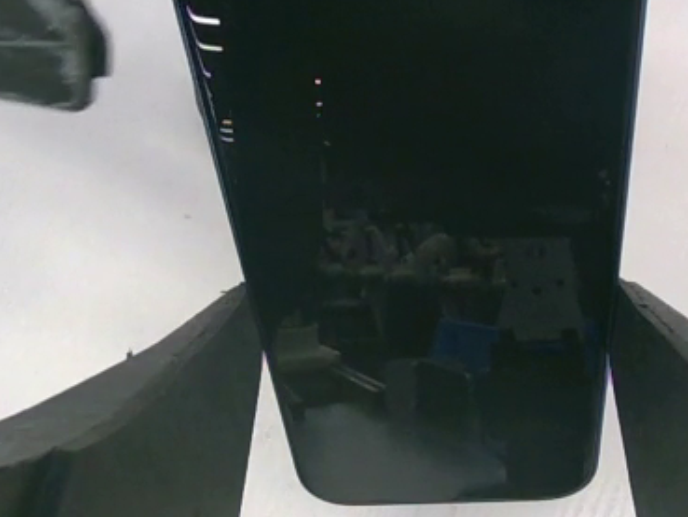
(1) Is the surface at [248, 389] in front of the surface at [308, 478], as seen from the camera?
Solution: Yes
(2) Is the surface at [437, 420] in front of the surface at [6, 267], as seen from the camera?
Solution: Yes
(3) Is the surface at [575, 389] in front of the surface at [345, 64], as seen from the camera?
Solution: No
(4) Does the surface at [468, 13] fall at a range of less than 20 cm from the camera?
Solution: Yes
